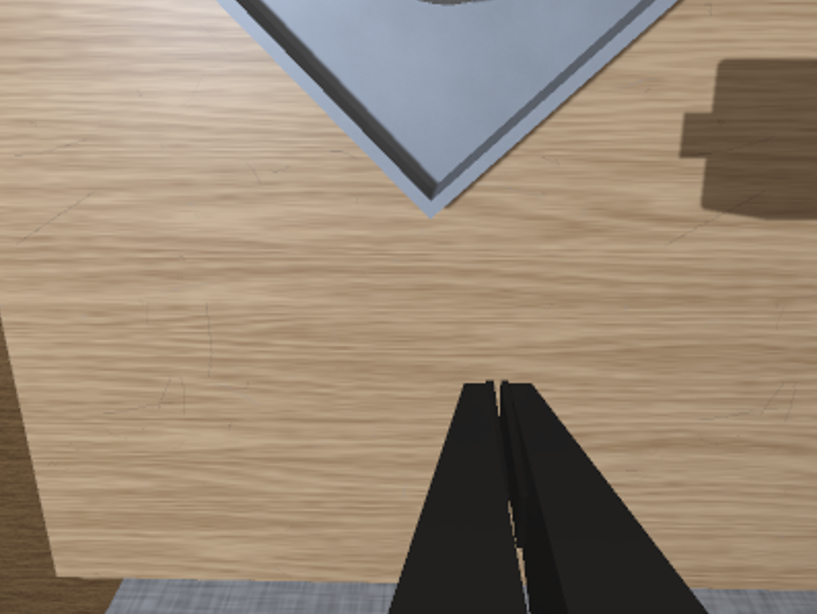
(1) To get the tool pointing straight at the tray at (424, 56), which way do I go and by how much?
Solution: left 1.4 centimeters / up 2.0 centimeters
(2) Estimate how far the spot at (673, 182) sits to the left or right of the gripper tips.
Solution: right 12.0 centimeters
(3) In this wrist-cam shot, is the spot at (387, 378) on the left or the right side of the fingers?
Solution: left
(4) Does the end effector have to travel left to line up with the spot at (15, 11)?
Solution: yes
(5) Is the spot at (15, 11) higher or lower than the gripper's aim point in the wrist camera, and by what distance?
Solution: up 4.2 centimeters
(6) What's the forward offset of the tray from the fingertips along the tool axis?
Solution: approx. 29.8 centimeters
